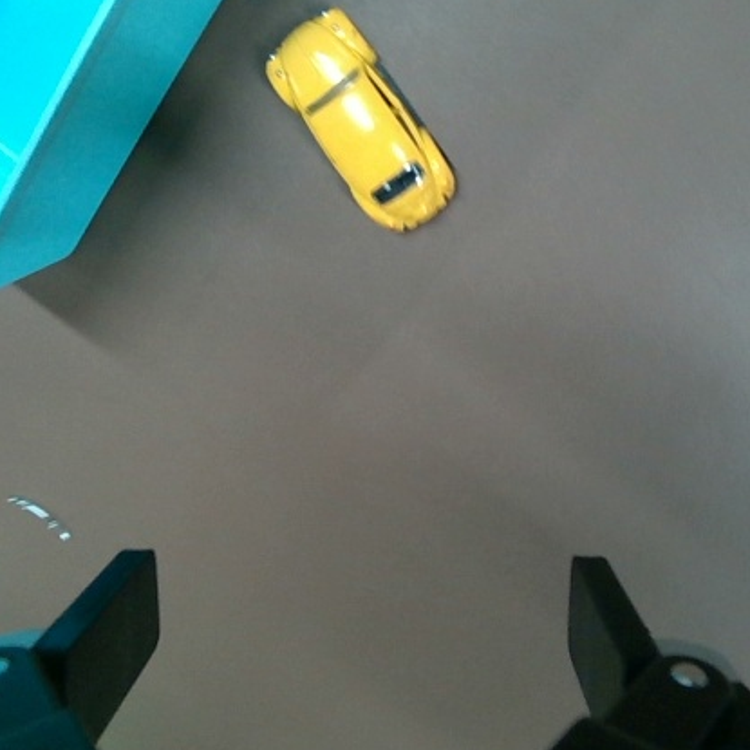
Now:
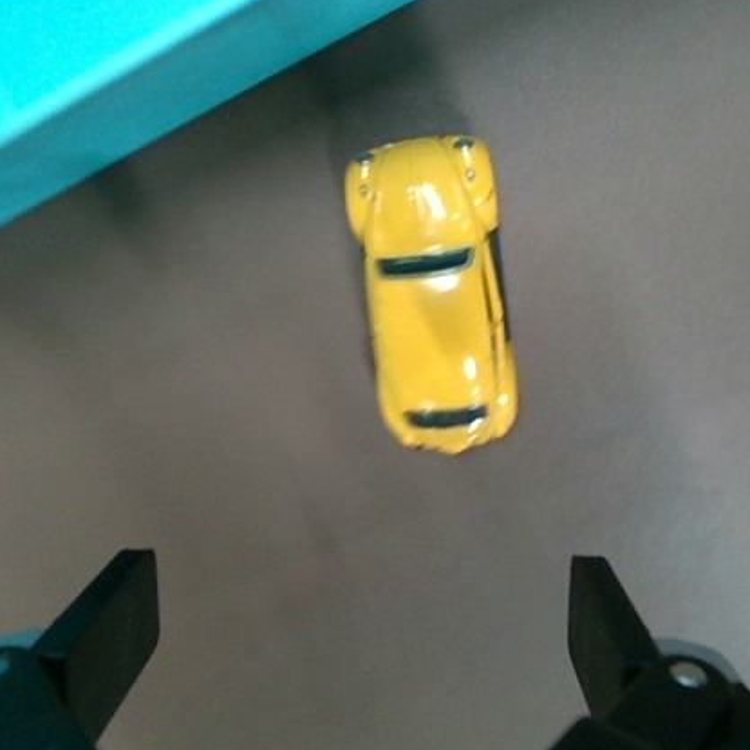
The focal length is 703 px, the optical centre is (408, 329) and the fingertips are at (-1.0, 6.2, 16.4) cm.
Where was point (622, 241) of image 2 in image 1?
[461, 23]
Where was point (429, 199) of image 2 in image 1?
[319, 57]
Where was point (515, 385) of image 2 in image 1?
[441, 155]
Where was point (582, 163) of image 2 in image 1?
out of view
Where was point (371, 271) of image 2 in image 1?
[306, 119]
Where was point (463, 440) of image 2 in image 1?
[422, 200]
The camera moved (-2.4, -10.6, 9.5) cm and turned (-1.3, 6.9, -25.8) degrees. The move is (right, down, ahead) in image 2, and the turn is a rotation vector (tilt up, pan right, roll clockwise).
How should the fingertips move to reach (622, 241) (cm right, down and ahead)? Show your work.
Match in image 1: (461, 23)
Lens distortion: small
Without the rotation = (461, 23) rotated by (1.3, -6.9, 25.8) degrees = (510, 43)
Disparity in y = 43 - 241 = -198 px
Pixels from centre = 43 - 329 = -286 px
Depth = (focal length × move down - pixels from centre × move ahead) / disparity = (703 × (-10.6) - (-286) × 9.5) / (-198) = (-7451.8 - (-2717)) / (-198) = -4734.8 / (-198) = 23.9 cm
Right of the camera = (x - centre x) × depth / focal length = (622 - 408) × 23.9 / 703 = 7.3 cm
Down from the camera = (y - centre y) × depth / focal length = (241 - 329) × 23.9 / 703 = -3.0 cm
From the fingertips = (right, down, depth) - fingertips = (7.3, -3.0, 23.9) - (-1.0, 6.2, 16.4) = (8.3, -9.2, 7.5) cm
If I closed now, would that point be between the fingertips? no
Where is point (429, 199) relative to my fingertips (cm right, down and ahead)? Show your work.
Match in image 1: (319, 57)
Lens distortion: small
Without the rotation = (319, 57) rotated by (1.3, -6.9, 25.8) degrees = (368, 5)
Disparity in y = 5 - 199 = -194 px
Pixels from centre = 5 - 329 = -324 px
Depth = (focal length × move down - pixels from centre × move ahead) / disparity = (703 × (-10.6) - (-324) × 9.5) / (-194) = (-7451.8 - (-3078)) / (-194) = -4373.8 / (-194) = 22.5 cm
Right of the camera = (x - centre x) × depth / focal length = (429 - 408) × 22.5 / 703 = 0.7 cm
Down from the camera = (y - centre y) × depth / focal length = (199 - 329) × 22.5 / 703 = -4.2 cm
From the fingertips = (right, down, depth) - fingertips = (0.7, -4.2, 22.5) - (-1.0, 6.2, 16.4) = (1.7, -10.4, 6.1) cm
If I closed now, would that point be between the fingertips? no
